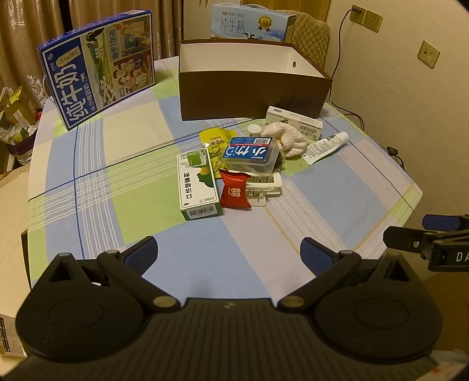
If the goal is to get the squeezed white tube farther from the photo's vertical midline, should I tap its left or right side? left
Tapping the yellow foil pouch on its right side as the camera sees it: will that move the yellow foil pouch away from the squeezed white tube? yes
In a swap of the knitted off-white glove and the yellow foil pouch, is the yellow foil pouch's trip across the image toward the right or left? right
Should a person facing the camera turn right to look at the large blue milk carton at (100, 67)? yes
